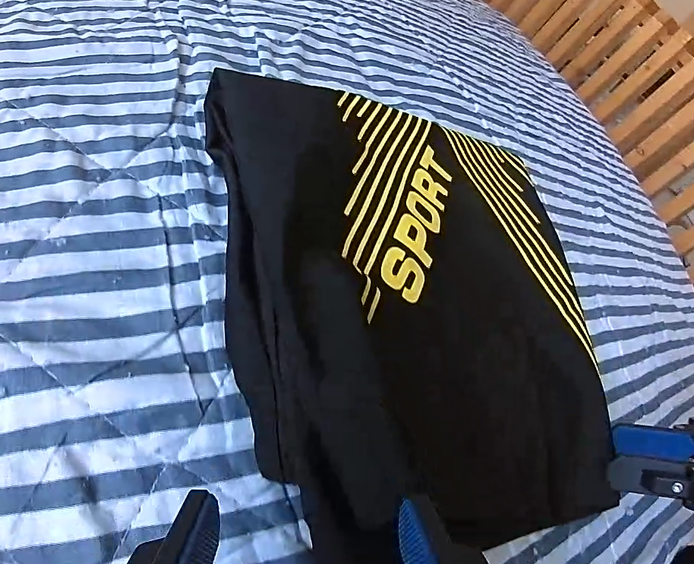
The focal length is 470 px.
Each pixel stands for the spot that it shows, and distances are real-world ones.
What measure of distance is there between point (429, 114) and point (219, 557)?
0.383m

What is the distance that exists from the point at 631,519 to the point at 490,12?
1005 mm

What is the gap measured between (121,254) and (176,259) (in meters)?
0.027

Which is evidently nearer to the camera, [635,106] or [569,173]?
[569,173]

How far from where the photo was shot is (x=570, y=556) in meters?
0.223

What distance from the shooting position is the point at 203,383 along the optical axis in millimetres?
183

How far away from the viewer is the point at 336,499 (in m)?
0.161

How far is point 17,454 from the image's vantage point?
13.2 cm

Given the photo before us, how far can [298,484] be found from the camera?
16.4 centimetres

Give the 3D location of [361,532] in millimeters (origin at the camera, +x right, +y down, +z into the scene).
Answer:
(7, 97, 161)

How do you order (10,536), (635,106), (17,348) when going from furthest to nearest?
(635,106), (17,348), (10,536)

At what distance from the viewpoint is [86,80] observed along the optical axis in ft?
0.826

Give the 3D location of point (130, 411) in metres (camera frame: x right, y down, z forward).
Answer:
(-0.086, 0.049, 0.162)

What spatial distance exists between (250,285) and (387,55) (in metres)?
0.355

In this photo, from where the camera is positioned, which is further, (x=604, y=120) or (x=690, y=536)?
(x=604, y=120)

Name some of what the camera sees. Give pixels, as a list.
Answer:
- folded pants (421, 333)

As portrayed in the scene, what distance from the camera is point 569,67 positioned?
0.839 metres

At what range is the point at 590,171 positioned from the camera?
1.870 ft
